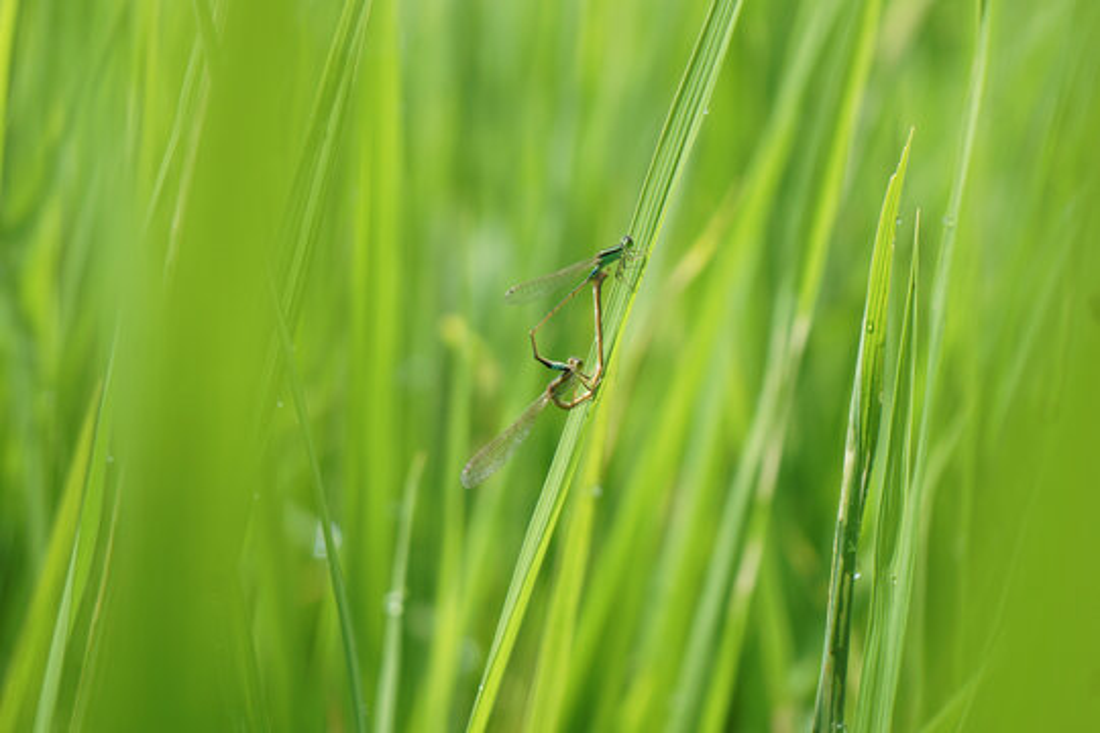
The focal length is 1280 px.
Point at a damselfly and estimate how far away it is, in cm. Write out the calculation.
Pixel: (581, 279)
Endpoints: (542, 363), (628, 235)
Apparent size = sqrt((628 - 542)^2 + (363 - 235)^2) = 154 px
Actual size ≈ 2.5 cm
Depth = focal length * actual size / apparent size = 1280 * 2.5 / 154 = 20.8 cm
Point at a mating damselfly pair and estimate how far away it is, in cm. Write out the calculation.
Pixel: (563, 369)
Endpoints: (471, 487), (628, 235)
Apparent size = sqrt((628 - 471)^2 + (487 - 235)^2) = 297 px
Actual size ≈ 4.4 cm
Depth = focal length * actual size / apparent size = 1280 * 4.4 / 297 = 19.0 cm
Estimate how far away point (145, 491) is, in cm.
9.4
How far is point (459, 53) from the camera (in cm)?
25.9
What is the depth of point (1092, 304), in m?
0.098
